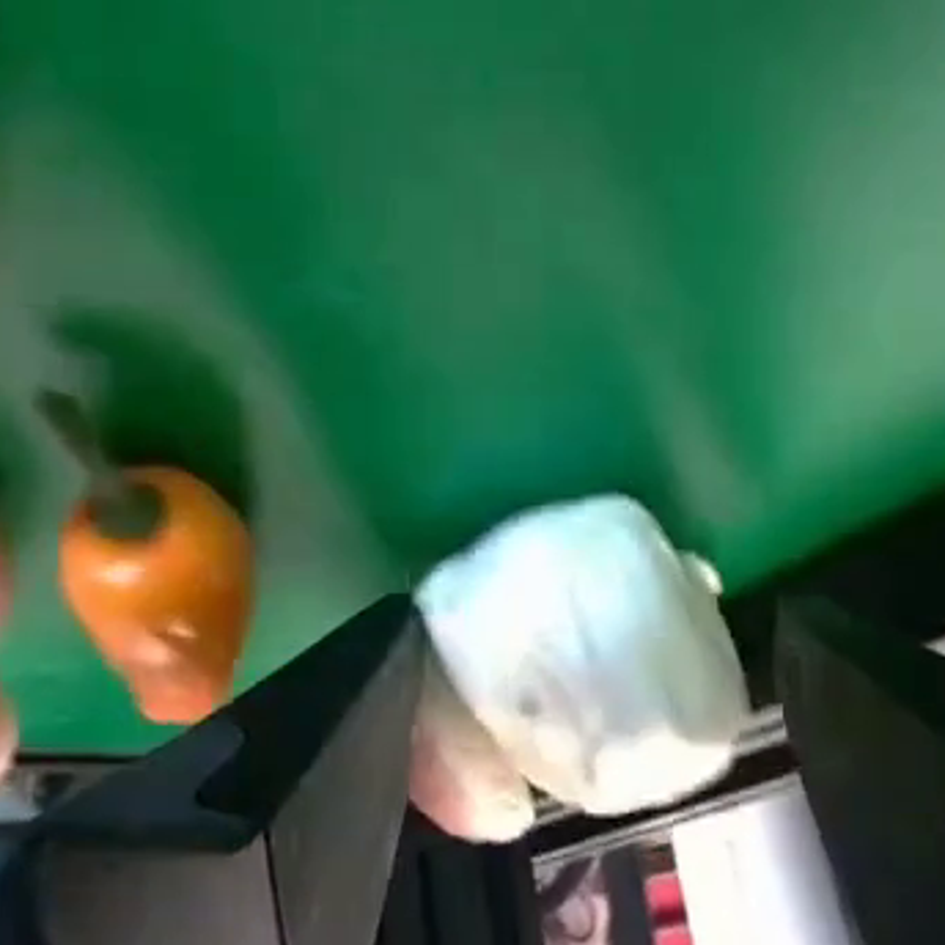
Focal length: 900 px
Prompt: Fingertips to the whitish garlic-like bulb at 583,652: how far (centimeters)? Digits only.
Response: 1.7

